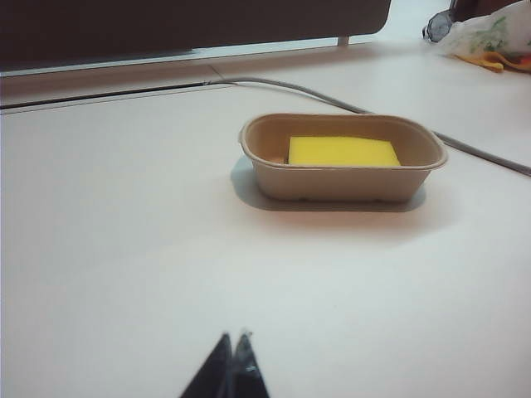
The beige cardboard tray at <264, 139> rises 5.0 cm from the table.
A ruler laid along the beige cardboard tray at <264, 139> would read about 17.1 cm.
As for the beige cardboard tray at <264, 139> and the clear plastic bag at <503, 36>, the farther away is the clear plastic bag.
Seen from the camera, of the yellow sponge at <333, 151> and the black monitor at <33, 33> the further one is the black monitor.
